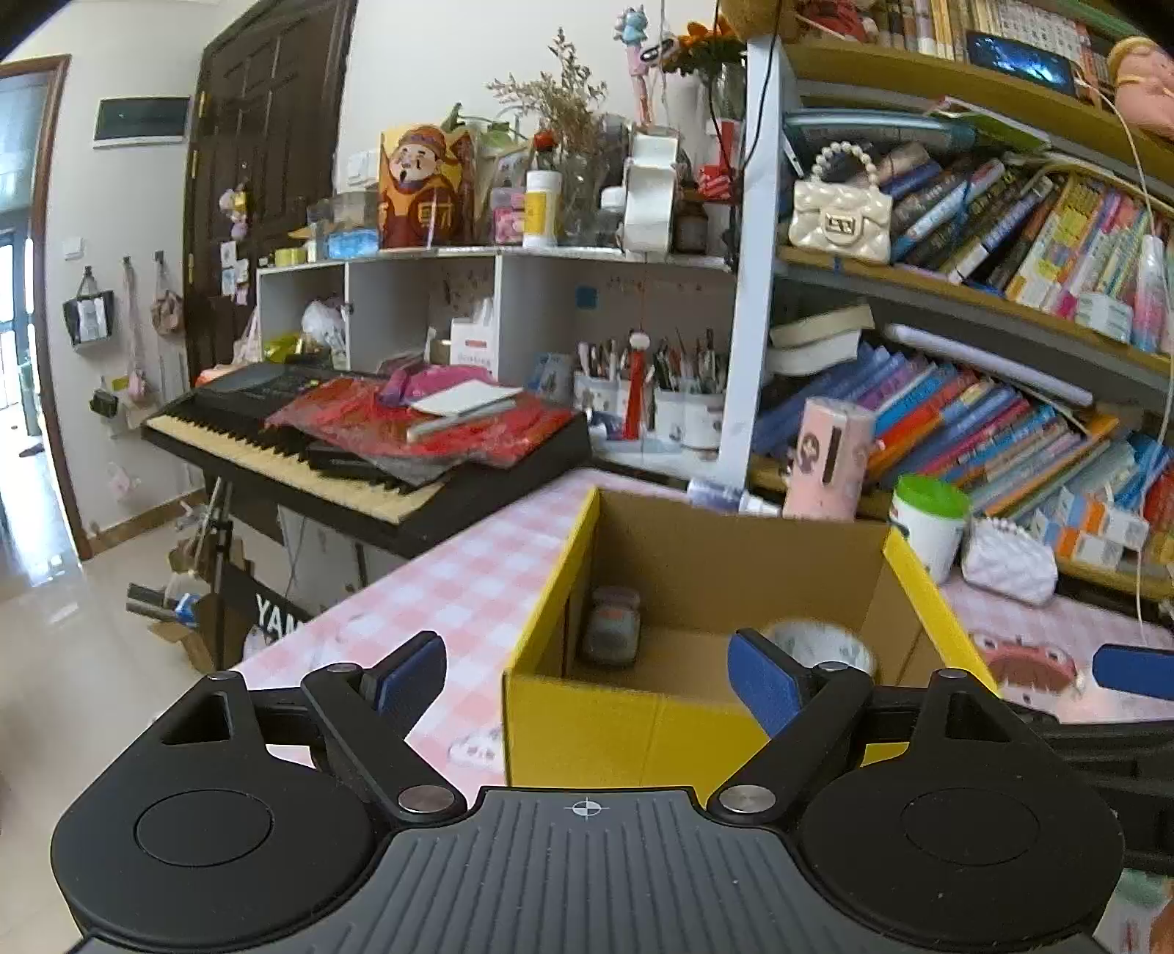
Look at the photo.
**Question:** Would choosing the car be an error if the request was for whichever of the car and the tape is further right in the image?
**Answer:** yes

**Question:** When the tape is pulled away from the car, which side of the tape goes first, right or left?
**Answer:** right

